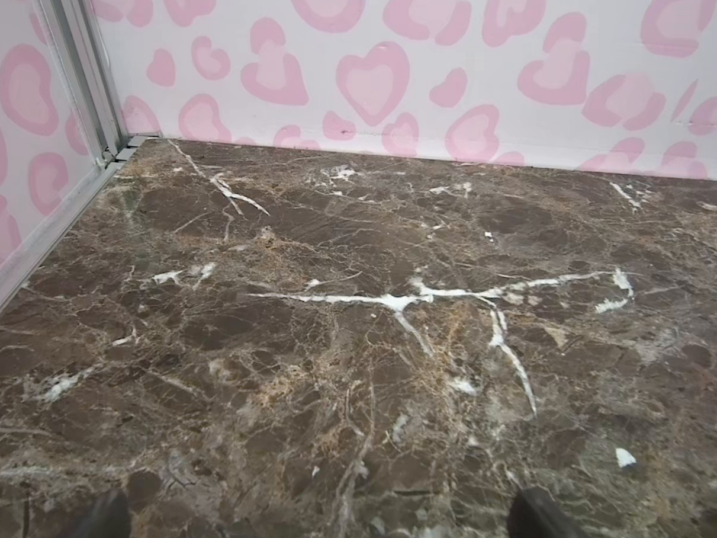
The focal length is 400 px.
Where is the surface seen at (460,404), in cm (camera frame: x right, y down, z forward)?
(5.5, 7.0, 22.5)

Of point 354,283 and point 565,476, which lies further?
point 354,283

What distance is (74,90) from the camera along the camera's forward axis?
0.379m

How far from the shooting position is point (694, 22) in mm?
389

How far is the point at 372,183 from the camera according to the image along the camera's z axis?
0.382 meters

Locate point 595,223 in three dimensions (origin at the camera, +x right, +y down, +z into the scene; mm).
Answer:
(201, -36, 366)

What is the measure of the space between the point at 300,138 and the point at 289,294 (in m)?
0.239

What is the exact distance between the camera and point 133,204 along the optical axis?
32.4 centimetres

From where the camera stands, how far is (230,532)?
166mm

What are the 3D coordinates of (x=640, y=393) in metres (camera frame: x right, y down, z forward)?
(0.160, 0.067, 0.244)

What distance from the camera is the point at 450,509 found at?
185 mm

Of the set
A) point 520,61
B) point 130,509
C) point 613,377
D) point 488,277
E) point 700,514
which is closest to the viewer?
point 130,509

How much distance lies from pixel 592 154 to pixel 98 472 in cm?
50.5

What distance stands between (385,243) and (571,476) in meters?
0.183

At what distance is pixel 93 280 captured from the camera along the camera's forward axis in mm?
259

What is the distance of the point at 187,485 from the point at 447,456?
12.7 centimetres

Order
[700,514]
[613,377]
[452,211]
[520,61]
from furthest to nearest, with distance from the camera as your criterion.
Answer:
1. [520,61]
2. [452,211]
3. [613,377]
4. [700,514]

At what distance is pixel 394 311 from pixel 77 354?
19.6 centimetres

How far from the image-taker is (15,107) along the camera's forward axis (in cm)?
32.3

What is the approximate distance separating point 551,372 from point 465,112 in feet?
0.924

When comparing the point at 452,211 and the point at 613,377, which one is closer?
the point at 613,377

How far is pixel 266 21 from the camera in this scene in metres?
0.383

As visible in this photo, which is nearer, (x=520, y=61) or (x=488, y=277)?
(x=488, y=277)
